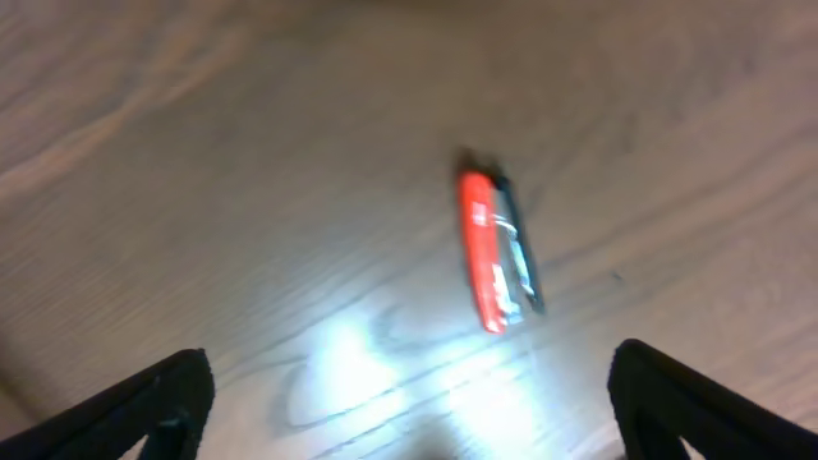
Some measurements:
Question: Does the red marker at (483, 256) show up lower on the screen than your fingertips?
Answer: no

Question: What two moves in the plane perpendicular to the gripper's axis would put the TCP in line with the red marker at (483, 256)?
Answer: 4.6 centimeters right; 4.7 centimeters down

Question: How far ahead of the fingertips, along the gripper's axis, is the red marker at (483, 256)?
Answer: 14.7 centimeters

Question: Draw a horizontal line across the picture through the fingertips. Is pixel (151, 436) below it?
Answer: yes

